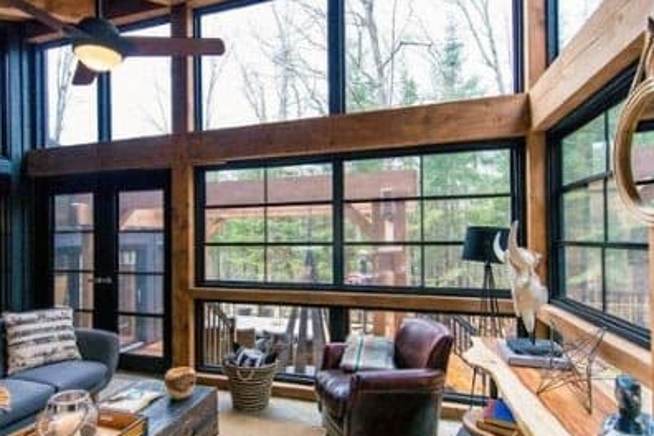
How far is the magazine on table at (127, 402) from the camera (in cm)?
265.8
